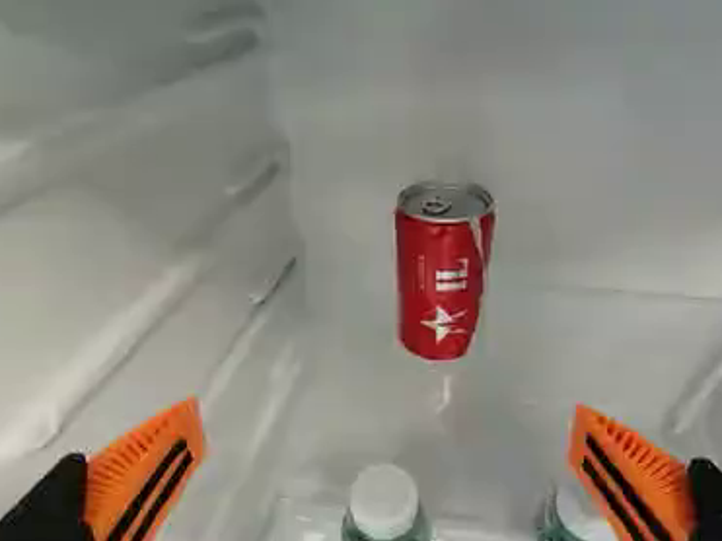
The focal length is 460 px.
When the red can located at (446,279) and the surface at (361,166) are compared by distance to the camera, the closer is the red can located at (446,279).
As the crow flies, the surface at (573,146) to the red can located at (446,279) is 150mm.
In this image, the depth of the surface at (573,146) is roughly 327mm.
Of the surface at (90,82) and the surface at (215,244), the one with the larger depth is the surface at (215,244).
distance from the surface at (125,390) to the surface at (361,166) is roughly 231mm
